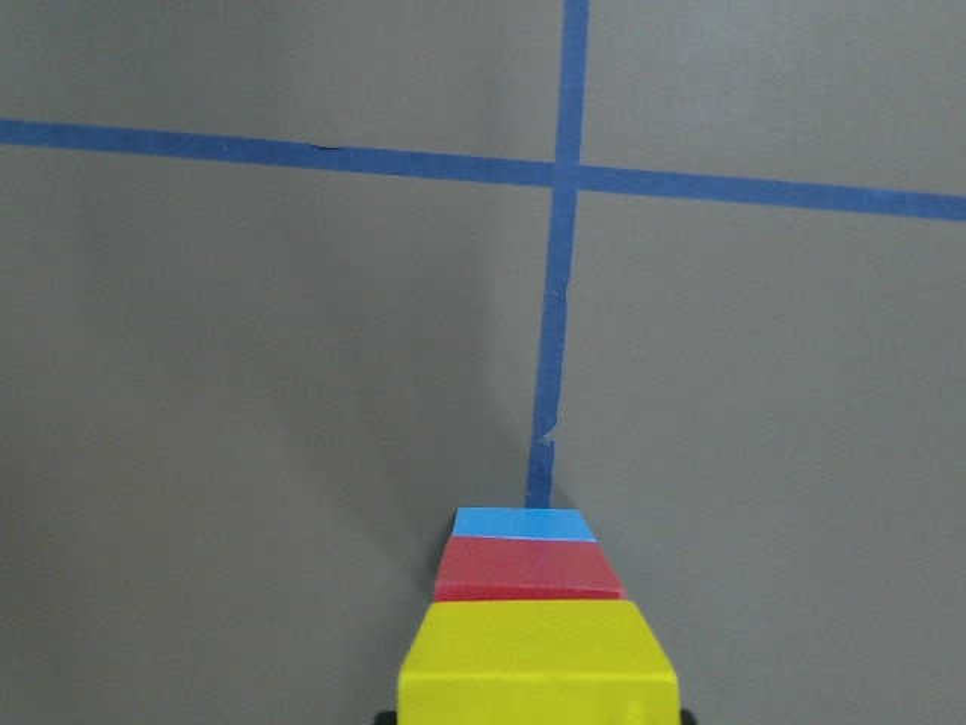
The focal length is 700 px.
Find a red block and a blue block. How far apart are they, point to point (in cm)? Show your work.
Red block: pixel (480, 567), depth ≈ 20.0 cm
Blue block: pixel (548, 524), depth ≈ 25.0 cm
Difference across the image ≈ 2.4 cm
Depth difference = 25.0 − 20.0 = 5.0 cm
Distance = √(difference across the image² + depth difference²) = √(2.4² + 5.0²) = 5.5 cm
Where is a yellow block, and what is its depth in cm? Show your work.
Position in the image: (551, 660)
Edges: (405, 662), (669, 662)
Size in pixels = 669 − 405 = 264 px
Real size ≈ 5.6 cm
Distance = focal length × real size / size in pixels = 700 × 5.6 / 264 = 14.8 cm
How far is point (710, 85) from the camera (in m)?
0.277
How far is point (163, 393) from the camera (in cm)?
27.9
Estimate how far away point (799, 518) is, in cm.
27.9
